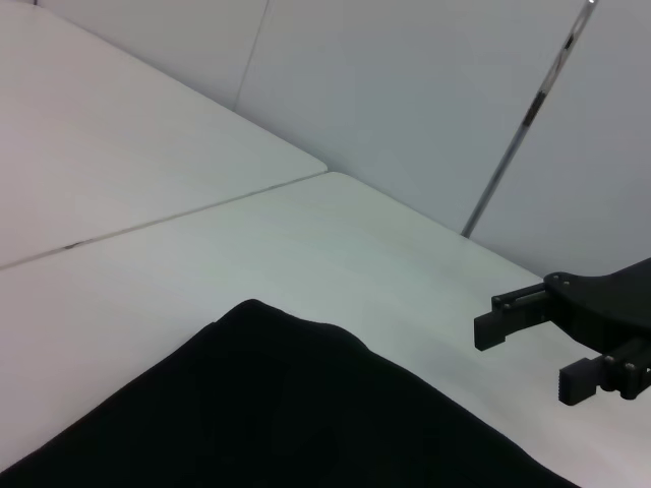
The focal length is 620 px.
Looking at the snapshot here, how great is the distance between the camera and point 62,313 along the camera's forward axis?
380mm

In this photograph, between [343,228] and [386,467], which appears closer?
[386,467]

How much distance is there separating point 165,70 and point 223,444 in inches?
28.68

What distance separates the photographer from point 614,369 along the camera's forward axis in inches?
13.41

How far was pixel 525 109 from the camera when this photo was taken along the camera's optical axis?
726 millimetres

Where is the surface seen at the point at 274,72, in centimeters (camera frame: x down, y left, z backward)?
(-24.0, 6.1, -85.0)

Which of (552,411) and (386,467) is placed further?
(552,411)

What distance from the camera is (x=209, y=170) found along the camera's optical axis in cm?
66.7

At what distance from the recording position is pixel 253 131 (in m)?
0.847

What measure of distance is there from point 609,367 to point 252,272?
0.275 meters

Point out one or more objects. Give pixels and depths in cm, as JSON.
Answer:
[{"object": "shirt", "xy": [265, 408], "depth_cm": 35.2}]

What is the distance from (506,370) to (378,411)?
7.29 inches

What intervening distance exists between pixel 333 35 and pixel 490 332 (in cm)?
52.6

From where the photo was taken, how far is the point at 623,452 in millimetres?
485

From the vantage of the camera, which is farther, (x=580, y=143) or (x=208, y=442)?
(x=580, y=143)

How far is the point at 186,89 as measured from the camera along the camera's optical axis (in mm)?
897

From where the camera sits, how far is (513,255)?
0.788 meters

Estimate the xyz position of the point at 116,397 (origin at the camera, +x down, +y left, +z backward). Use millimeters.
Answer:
(77, 104, -322)
